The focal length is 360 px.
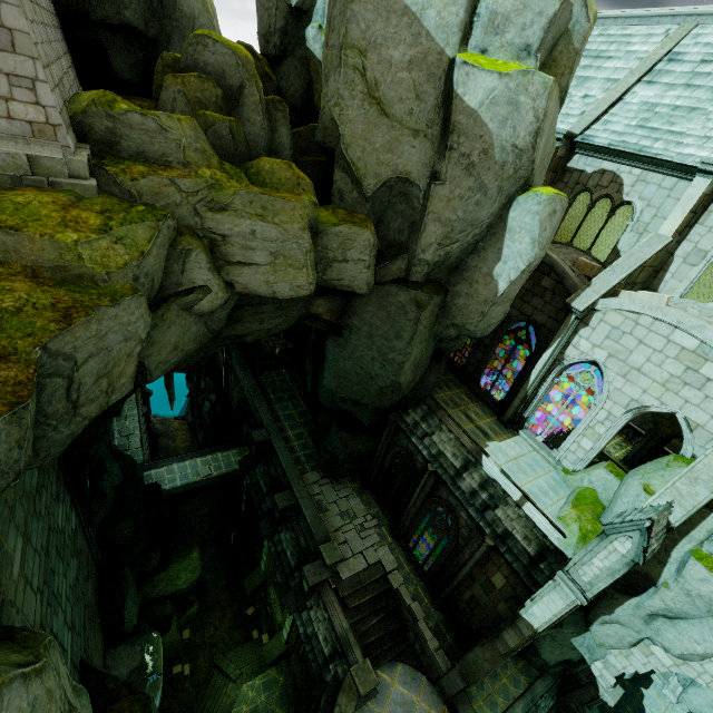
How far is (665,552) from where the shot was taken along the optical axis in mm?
11172

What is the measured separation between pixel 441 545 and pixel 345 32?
26191 mm

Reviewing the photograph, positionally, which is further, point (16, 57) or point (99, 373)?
point (16, 57)

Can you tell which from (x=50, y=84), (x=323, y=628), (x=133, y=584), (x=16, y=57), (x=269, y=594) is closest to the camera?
(x=16, y=57)

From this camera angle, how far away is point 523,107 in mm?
9586

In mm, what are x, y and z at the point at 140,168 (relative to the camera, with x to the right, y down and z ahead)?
(-5111, -4451, 8453)

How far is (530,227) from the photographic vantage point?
437 inches

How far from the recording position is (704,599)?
34.7 ft

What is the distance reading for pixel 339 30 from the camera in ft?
34.8

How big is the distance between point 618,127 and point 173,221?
60.6 ft

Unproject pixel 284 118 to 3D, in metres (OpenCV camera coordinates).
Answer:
(-2.58, -8.53, 12.78)

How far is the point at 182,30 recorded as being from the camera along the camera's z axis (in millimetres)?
14914

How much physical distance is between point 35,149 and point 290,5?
15058 mm

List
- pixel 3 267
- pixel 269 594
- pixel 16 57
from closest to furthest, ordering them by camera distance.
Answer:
pixel 3 267, pixel 16 57, pixel 269 594

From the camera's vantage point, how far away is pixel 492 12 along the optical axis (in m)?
9.52

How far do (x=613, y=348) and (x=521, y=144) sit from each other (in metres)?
7.93

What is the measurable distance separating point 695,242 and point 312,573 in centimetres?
2066

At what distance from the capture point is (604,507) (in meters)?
13.2

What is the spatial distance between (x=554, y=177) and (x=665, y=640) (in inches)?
740

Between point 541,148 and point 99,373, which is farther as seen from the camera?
point 541,148

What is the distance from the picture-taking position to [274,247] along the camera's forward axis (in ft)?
32.4

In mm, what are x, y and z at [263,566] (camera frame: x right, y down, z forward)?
(-5785, 13061, 22172)

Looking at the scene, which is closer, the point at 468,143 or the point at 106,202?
the point at 106,202
